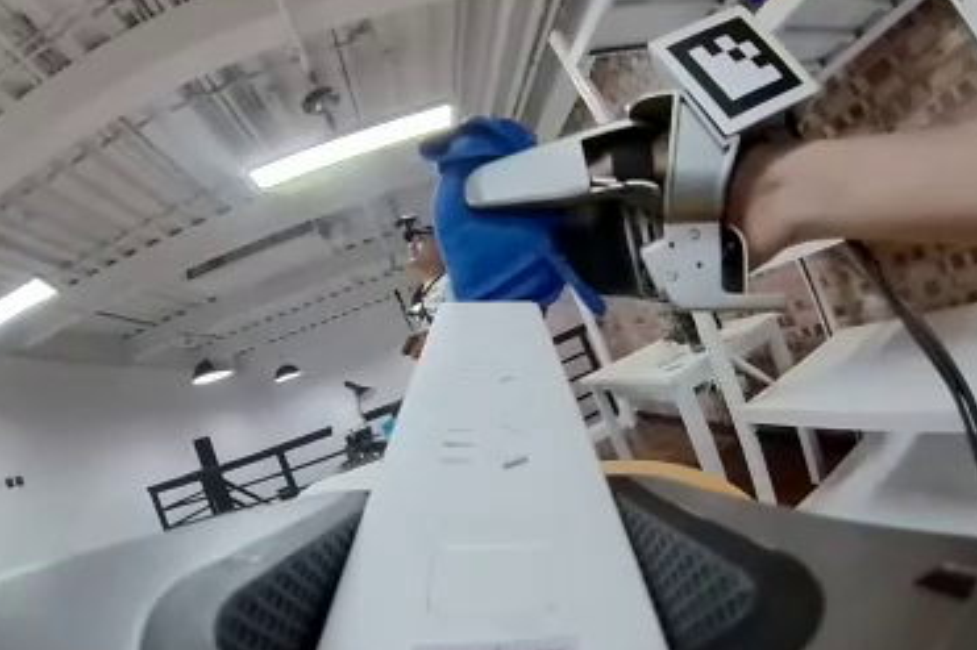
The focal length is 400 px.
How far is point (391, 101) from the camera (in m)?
2.575
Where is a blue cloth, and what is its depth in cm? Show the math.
Pixel: (496, 253)
Edge pixels: (442, 255), (549, 210)
Size in pixels = sqrt((549 - 442)^2 + (255 - 210)^2) = 116 px
Real size: about 6.4 cm
Distance = focal length * real size / size in pixels = 400 * 6.4 / 116 = 22.1 cm
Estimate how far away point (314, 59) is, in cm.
196.0
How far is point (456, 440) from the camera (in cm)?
10.1
